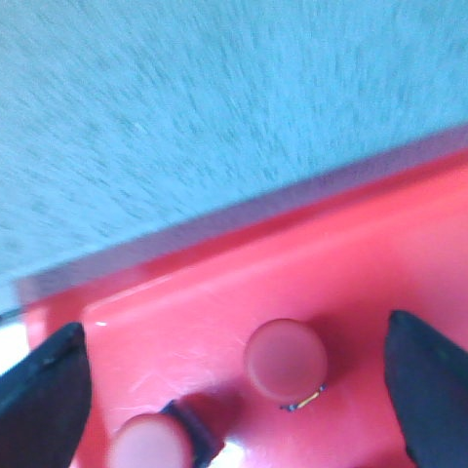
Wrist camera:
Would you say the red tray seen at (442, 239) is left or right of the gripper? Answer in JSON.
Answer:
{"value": "right"}
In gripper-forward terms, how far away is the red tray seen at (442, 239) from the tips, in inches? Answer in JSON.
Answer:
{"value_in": 7}
